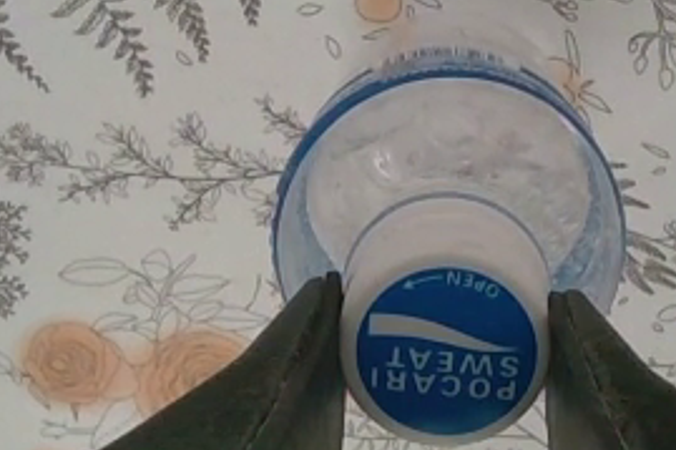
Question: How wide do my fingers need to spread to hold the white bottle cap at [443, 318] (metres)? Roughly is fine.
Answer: 0.03m

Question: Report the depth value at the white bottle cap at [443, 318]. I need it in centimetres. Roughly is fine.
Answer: 12cm

